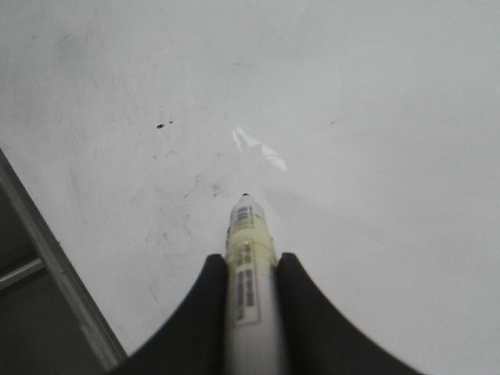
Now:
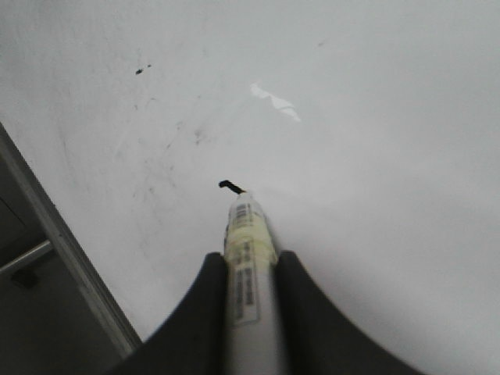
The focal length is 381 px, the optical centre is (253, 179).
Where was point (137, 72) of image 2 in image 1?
[158, 126]
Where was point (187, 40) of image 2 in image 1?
[210, 104]
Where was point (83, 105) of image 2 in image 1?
[100, 151]
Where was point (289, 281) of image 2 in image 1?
on the gripper
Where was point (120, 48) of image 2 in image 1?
[143, 102]
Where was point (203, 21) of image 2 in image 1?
[226, 89]
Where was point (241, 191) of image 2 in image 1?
hidden
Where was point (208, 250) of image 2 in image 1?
hidden
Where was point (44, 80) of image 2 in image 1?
[59, 122]
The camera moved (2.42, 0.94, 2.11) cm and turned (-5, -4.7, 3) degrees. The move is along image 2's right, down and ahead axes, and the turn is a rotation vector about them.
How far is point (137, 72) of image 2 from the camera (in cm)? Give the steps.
In image 1: (158, 126)
Lens distortion: small
Without the rotation = (158, 126) rotated by (5, 4.7, -3) degrees = (186, 97)
Shift in x = 186 − 137 = 49 px
Pixels from centre = 186 − 253 = -67 px
Depth = (focal length × move right − pixels from centre × move ahead) ÷ shift = (381 × 2.42 − (-67) × 2.11) ÷ 49 = (922.02 − (-141.37)) ÷ 49 = 1063.39 ÷ 49 = 21.7 cm
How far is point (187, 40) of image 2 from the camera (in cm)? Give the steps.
In image 1: (210, 104)
Lens distortion: small
Without the rotation = (210, 104) rotated by (5, 4.7, -3) degrees = (236, 71)
Shift in x = 236 − 187 = 49 px
Pixels from centre = 236 − 253 = -17 px
Depth = (focal length × move right − pixels from centre × move ahead) ÷ shift = (381 × 2.42 − (-17) × 2.11) ÷ 49 = (922.02 − (-35.87)) ÷ 49 = 957.89 ÷ 49 = 19.5 cm
